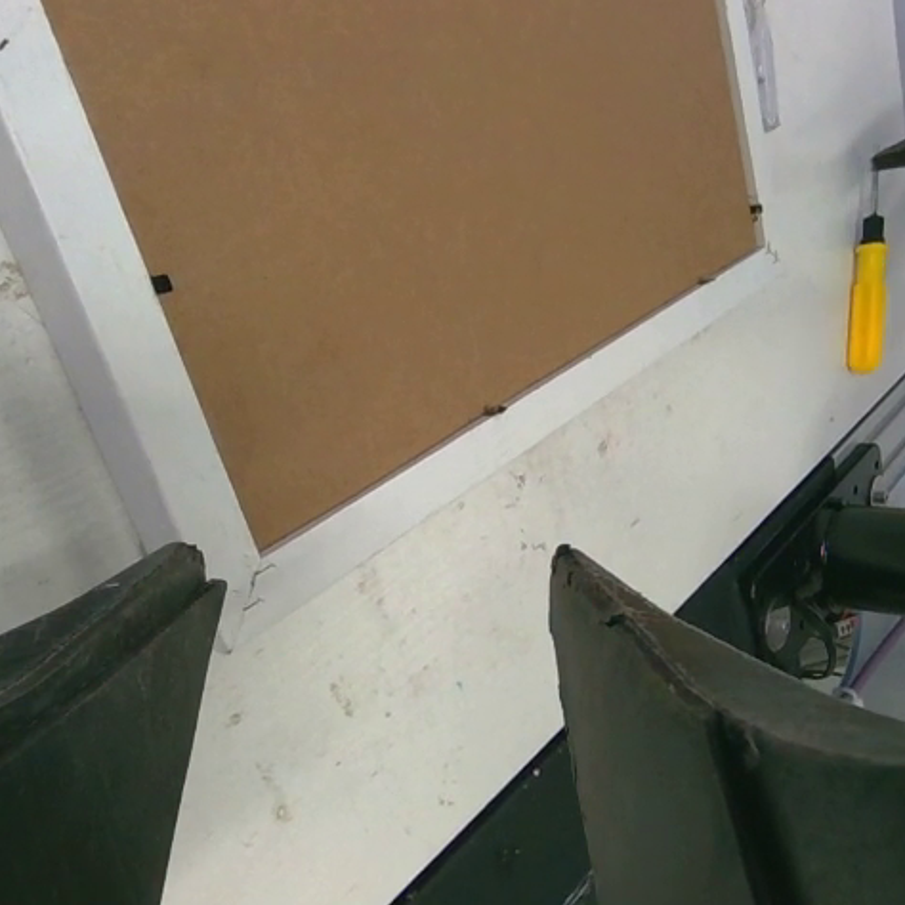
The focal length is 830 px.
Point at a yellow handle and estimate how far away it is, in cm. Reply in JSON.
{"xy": [865, 315], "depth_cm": 52.5}
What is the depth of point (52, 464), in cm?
20.0
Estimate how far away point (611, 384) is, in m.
0.311
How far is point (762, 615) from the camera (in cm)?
44.7
